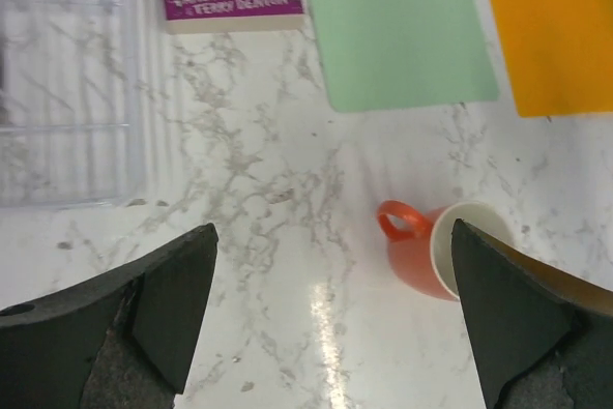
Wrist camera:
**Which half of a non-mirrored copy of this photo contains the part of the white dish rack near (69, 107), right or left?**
Left

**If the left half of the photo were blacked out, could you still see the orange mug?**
Yes

